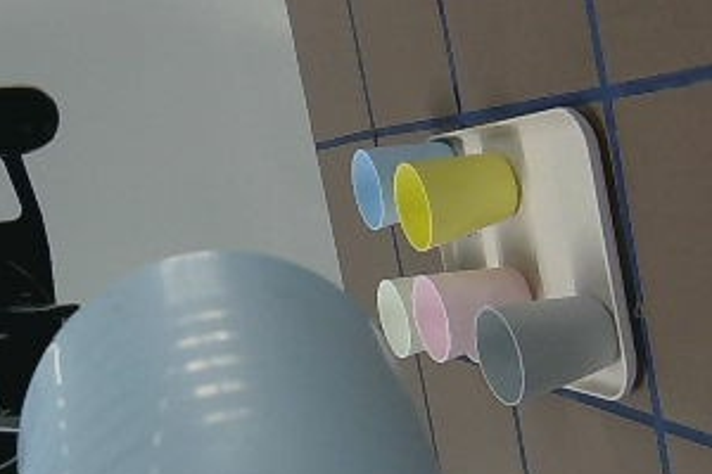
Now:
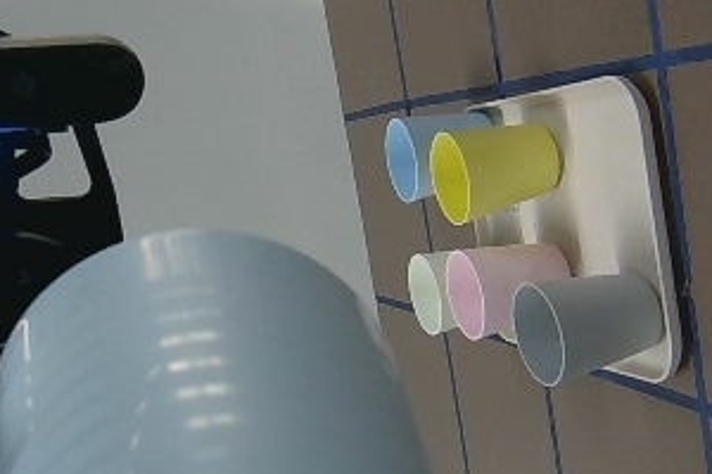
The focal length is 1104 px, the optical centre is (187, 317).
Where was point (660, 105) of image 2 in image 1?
[608, 135]
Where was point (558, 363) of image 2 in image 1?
[519, 383]
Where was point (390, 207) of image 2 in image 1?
[359, 234]
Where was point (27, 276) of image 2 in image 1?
moved
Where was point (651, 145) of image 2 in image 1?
[600, 174]
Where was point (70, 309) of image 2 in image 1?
moved
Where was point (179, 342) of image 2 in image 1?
moved
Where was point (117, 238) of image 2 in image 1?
moved
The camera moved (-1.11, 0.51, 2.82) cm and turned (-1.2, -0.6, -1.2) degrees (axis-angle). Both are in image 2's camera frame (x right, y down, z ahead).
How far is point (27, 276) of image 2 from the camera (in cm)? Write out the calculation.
Same point in image 1: it moved, so can't triangulate
Estimated depth ≈ 28.8 cm
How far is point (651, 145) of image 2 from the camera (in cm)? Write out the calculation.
Same point in image 1: (600, 174)
Lens distortion: small
Corrected for the turn = (600, 174) rotated by (1.2, 0.6, 1.2) degrees = (618, 159)
Parallax in x = 618 − 651 = -33 px
Pixels from centre = 618 − 187 = 431 px
Depth = (focal length × move right − pixels from centre × move ahead) ÷ parallax = (1104 × (-1.11) − 431 × 2.82) ÷ (-33) = (-1225.44 − 1215.42) ÷ (-33) = -2440.86 ÷ (-33) = 74.0 cm
